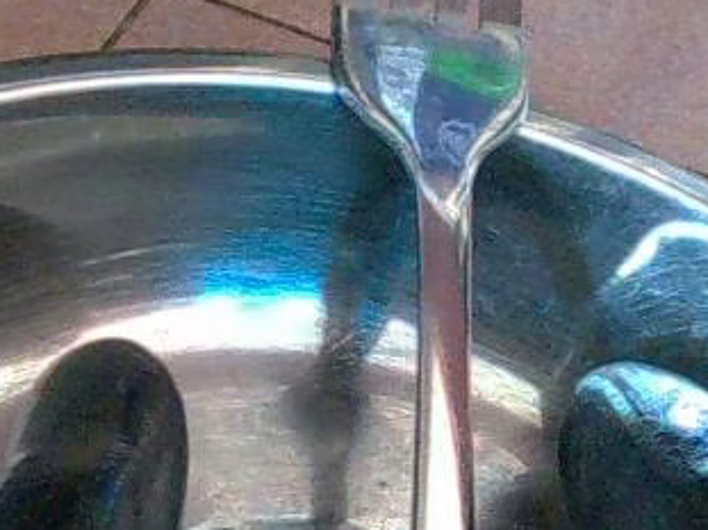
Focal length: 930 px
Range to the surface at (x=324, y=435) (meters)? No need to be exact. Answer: Approximately 0.12 m
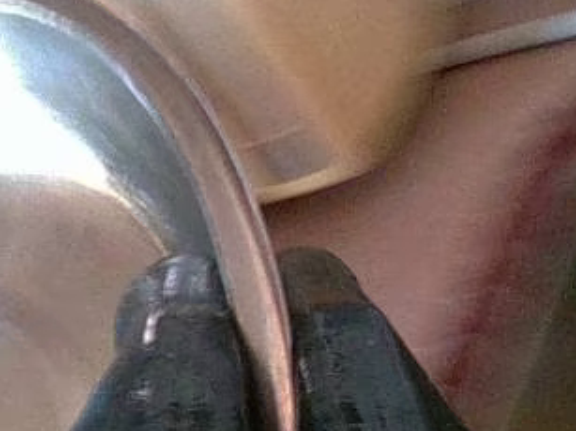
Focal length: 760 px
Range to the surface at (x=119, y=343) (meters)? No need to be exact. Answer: Approximately 0.07 m
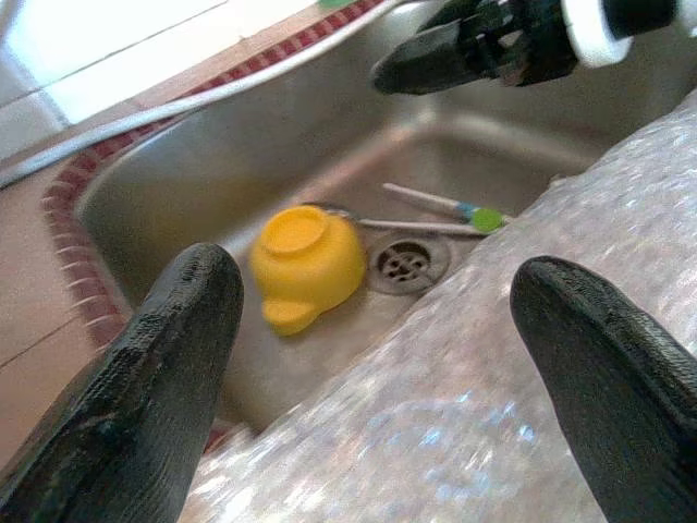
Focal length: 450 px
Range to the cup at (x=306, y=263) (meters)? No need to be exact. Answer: Approximately 0.37 m
